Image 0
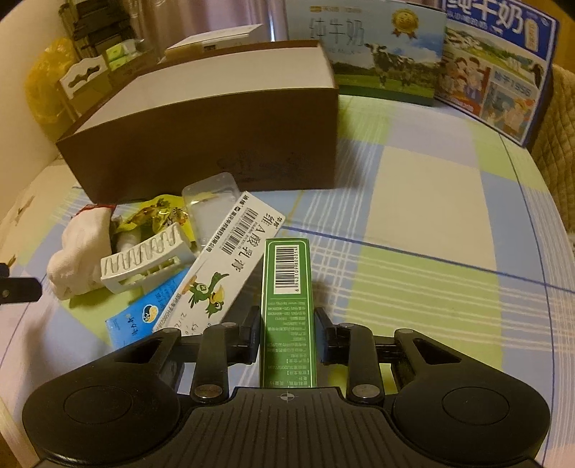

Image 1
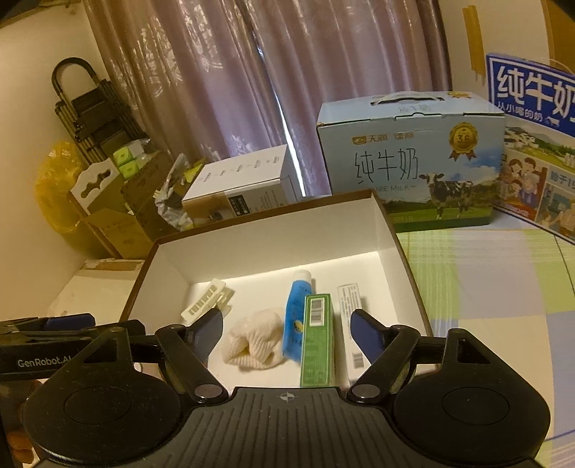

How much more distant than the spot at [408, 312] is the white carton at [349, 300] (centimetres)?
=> 6.3 cm
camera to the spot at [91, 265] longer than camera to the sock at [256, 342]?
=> Yes
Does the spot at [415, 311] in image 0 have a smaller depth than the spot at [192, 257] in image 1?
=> Yes
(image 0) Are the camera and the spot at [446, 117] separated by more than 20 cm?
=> Yes
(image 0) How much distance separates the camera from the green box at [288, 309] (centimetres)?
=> 13.5 cm
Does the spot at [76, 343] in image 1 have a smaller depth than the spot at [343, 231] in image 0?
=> Yes
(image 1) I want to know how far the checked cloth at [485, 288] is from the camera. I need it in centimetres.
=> 29.9 cm
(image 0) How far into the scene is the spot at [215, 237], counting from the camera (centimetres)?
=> 18.8 cm
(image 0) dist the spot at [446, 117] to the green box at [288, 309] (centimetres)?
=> 46.7 cm
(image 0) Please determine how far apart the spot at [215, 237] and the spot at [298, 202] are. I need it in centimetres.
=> 11.9 cm
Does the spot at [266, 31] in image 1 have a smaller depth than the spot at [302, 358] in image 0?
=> No
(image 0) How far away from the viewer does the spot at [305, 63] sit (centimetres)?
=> 36.5 cm
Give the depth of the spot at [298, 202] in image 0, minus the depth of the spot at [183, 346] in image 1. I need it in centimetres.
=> 20.1 cm
